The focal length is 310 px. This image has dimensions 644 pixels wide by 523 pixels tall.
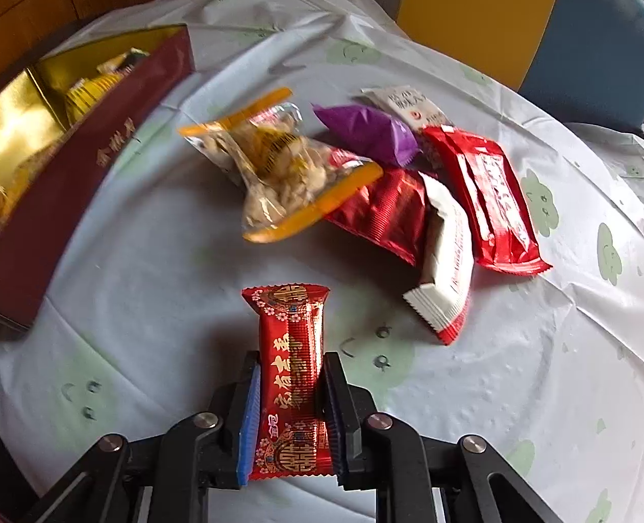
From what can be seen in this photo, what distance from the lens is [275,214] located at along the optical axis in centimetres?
14.3

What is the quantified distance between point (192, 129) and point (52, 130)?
0.214 m

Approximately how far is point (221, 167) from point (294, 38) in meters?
0.211

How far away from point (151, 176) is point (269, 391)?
0.518ft

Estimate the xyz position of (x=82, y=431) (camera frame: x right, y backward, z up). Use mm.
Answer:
(-116, -103, -83)

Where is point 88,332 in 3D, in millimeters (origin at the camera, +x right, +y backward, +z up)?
(-120, -127, -36)

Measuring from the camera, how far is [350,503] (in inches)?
4.27

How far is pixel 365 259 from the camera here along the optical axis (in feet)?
0.537

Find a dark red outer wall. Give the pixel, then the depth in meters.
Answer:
[88, 177], 0.153 meters

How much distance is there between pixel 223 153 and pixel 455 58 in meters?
0.813

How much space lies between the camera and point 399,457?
6.2cm

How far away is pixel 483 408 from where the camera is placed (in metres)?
0.135

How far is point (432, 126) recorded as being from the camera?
202 mm

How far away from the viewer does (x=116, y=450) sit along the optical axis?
0.179 feet

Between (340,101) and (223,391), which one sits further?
(340,101)

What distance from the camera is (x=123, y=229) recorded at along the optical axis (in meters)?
0.157

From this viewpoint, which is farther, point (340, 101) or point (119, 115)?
point (340, 101)

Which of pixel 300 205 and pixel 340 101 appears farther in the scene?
pixel 340 101

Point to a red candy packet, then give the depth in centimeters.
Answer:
(293, 371), 10.6 centimeters

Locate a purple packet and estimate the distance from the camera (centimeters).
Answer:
(369,134), 16.7 centimeters

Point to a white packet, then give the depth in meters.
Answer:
(446, 259), 0.136 meters
